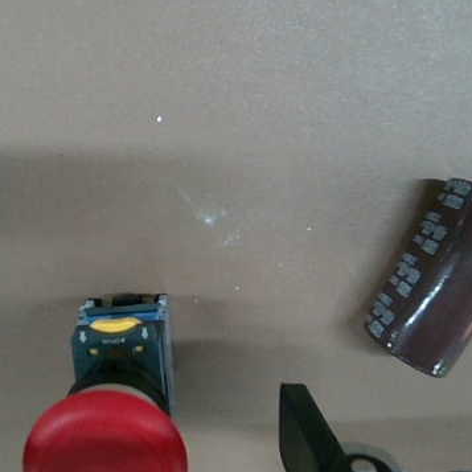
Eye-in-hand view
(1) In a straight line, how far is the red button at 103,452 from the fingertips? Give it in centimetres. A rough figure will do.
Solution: approx. 5 centimetres
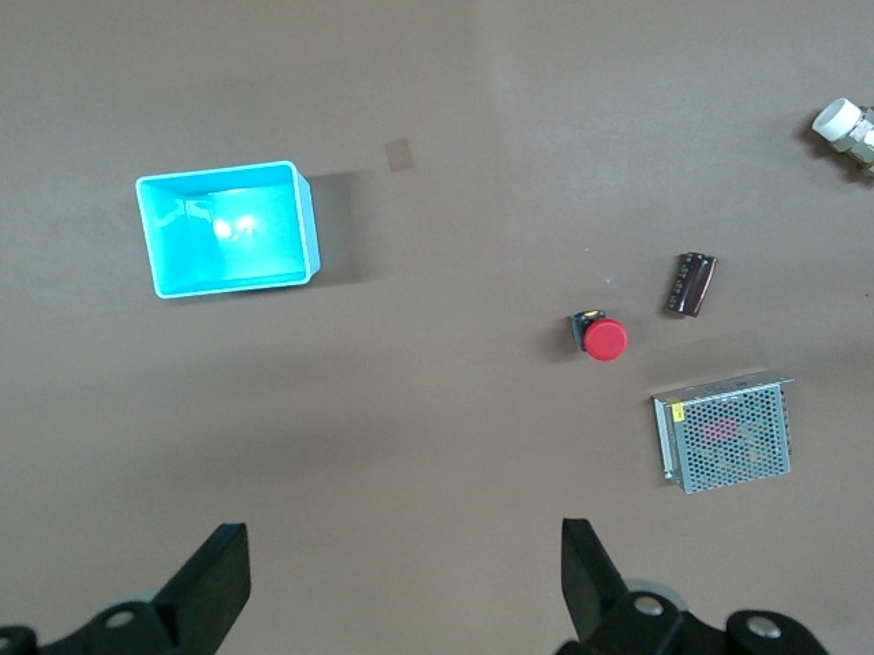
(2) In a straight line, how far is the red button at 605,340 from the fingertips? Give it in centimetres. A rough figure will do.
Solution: approx. 35 centimetres
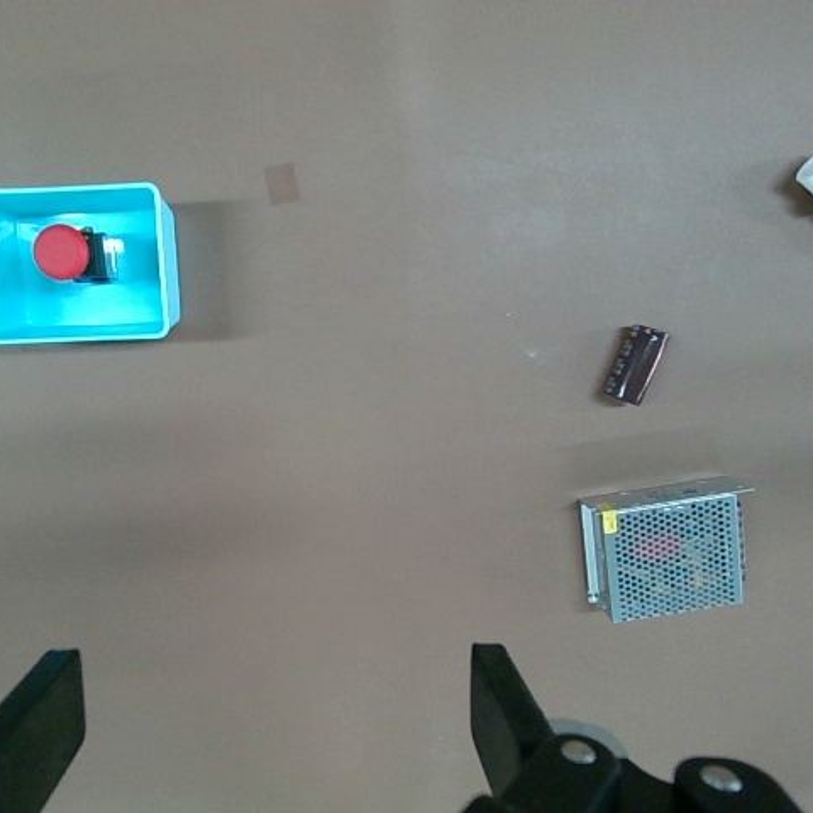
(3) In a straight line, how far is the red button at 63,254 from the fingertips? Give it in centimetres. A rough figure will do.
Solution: approx. 38 centimetres
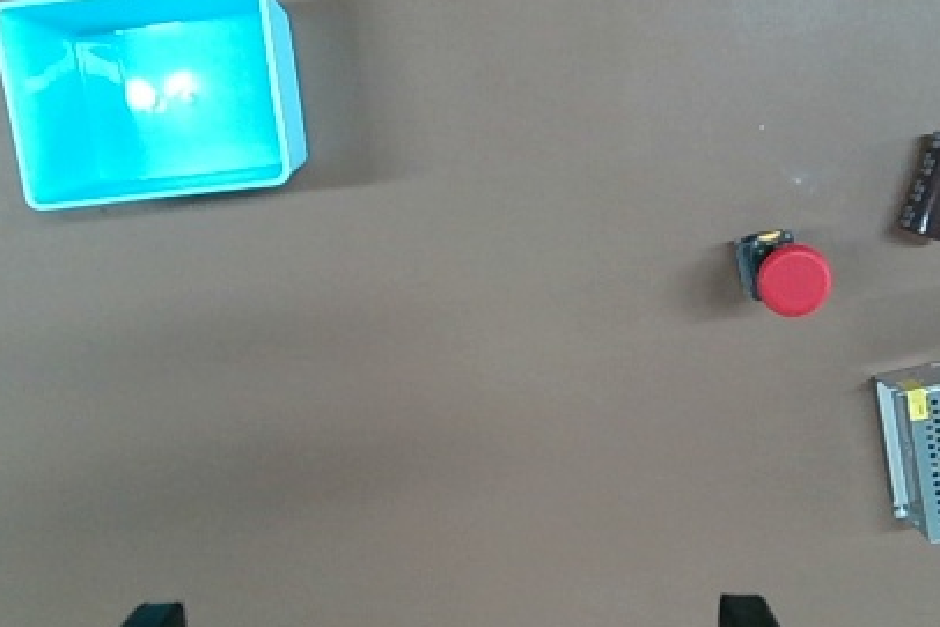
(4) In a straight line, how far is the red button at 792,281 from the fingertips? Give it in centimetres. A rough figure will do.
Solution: approx. 35 centimetres
